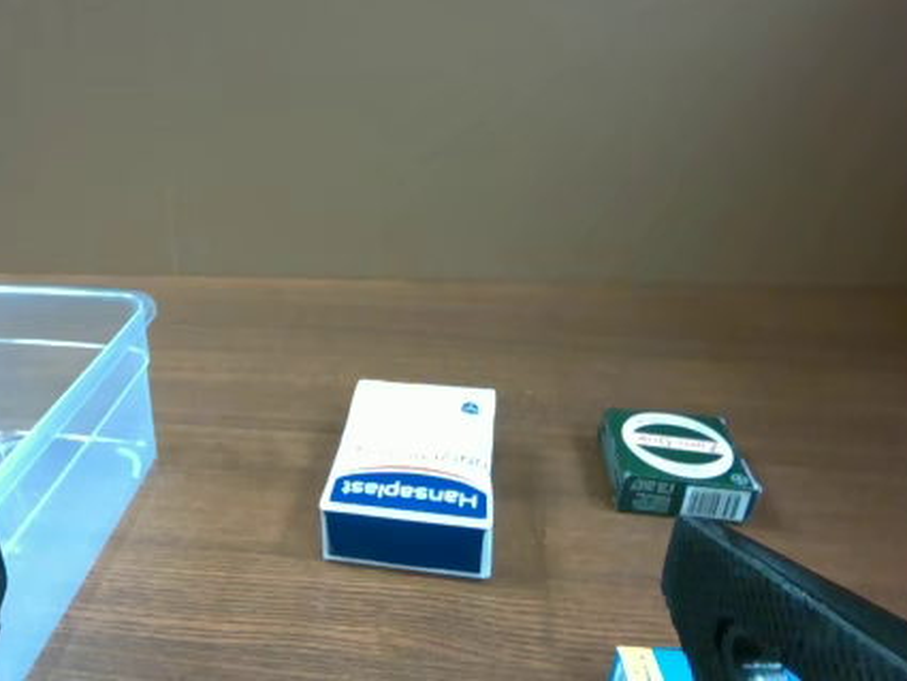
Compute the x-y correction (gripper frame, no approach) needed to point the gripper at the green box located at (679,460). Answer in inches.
The sideways and vertical offset from the gripper's axis to the green box located at (679,460) is 6.6 inches right and 6.1 inches down.
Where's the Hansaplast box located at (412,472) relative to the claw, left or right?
That's right.
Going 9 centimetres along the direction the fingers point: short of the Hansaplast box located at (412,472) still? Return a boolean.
true
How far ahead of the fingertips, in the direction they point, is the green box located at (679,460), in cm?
21.8 centimetres or so.
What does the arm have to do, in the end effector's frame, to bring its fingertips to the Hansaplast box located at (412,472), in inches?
Move 1.1 inches right, 5.7 inches down and 7.7 inches forward.
